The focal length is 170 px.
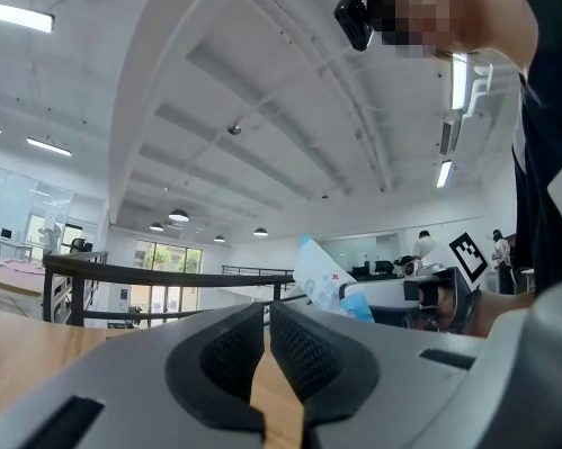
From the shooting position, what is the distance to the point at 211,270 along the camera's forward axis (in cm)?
795.6

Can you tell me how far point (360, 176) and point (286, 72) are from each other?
391.7 cm

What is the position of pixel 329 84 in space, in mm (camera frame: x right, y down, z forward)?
(734, -1997, 1999)

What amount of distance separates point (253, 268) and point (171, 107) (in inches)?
268.21

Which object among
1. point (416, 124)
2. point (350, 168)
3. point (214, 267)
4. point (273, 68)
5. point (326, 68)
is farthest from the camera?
point (214, 267)

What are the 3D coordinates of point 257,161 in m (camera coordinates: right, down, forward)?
(-0.645, -1.759, 4.523)

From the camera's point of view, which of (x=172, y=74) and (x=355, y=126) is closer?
(x=172, y=74)

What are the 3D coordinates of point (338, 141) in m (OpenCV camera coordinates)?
(1.335, -1.888, 3.578)

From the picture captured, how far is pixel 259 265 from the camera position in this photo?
775.9 centimetres

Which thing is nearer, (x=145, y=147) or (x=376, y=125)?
(x=376, y=125)

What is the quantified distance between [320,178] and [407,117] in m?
3.157

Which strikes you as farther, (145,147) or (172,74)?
(145,147)

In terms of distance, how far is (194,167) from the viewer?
4.578m

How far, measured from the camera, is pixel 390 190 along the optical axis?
5246mm

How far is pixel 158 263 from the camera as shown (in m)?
6.721

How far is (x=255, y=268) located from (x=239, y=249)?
139.1 cm

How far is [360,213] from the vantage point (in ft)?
19.263

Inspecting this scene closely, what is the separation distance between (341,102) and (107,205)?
592.3cm

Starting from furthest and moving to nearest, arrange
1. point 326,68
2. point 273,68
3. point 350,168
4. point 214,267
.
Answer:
point 214,267 → point 350,168 → point 273,68 → point 326,68

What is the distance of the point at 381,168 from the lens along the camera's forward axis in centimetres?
395.4

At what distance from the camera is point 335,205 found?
641.5 cm

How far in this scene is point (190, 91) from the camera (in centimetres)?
228.3

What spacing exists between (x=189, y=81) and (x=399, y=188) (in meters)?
6.423
